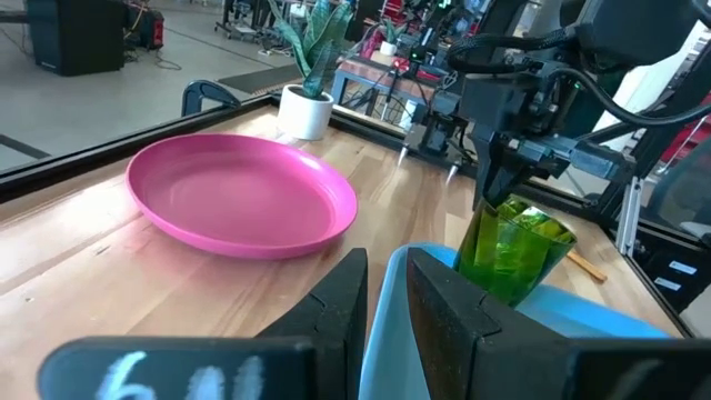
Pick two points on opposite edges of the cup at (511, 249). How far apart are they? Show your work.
Physical size: about 7.8 cm
Edges: (470, 222), (547, 273)
Size in pixels = sqrt((547 - 470)^2 + (273 - 222)^2) = 92 px
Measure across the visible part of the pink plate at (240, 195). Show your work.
Physical size: about 23.8 cm
Edges: (127, 180), (355, 212)
Size in pixels = sqrt((355 - 127)^2 + (212 - 180)^2) = 230 px
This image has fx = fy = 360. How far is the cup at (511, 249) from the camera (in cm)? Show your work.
Depth = focal length * physical size / size in pixels = 360 * 7.8 / 92 = 30.5 cm
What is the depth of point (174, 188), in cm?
40.4
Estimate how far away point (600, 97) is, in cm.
27.7
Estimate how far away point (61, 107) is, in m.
2.301
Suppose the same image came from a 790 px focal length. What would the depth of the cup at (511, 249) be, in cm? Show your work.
Depth = focal length * physical size / size in pixels = 790 * 7.8 / 92 = 67.0 cm
